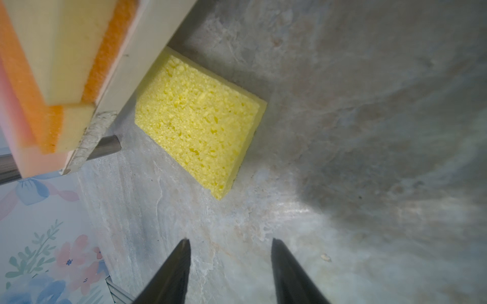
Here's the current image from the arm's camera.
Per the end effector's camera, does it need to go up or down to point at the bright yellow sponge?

up

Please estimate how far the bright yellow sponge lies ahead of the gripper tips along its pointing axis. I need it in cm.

6.1

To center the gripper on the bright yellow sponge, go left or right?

left

